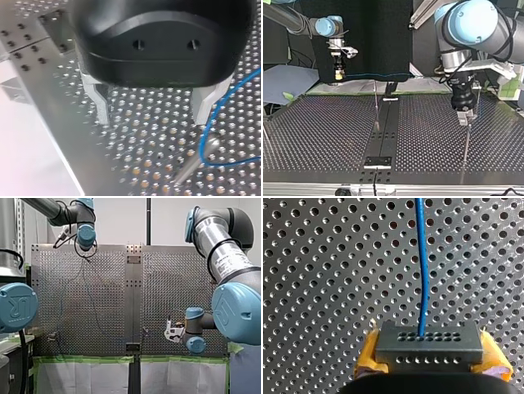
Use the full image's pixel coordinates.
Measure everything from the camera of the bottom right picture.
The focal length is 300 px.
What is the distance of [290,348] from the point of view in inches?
15.85

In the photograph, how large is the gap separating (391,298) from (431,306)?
5.0cm

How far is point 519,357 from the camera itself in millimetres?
397

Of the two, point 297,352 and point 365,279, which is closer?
point 365,279

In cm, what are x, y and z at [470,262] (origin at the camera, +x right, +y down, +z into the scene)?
(8.9, -3.9, 33.9)

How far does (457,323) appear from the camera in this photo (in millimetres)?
375

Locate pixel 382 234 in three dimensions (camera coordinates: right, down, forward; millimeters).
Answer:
(-12, -68, 332)

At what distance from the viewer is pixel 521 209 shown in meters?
0.31

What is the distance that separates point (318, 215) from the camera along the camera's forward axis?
0.33 metres

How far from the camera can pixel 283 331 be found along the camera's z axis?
1.287 ft

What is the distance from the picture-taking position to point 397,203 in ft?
1.04

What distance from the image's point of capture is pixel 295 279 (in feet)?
1.18

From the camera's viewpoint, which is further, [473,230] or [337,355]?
[337,355]

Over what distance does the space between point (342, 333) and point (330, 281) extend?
0.234 feet

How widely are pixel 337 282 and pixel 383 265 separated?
5.8 centimetres

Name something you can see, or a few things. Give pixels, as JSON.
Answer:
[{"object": "dark grey rectangular connector", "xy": [429, 343]}]

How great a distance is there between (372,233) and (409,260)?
0.05m

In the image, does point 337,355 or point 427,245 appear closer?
point 427,245
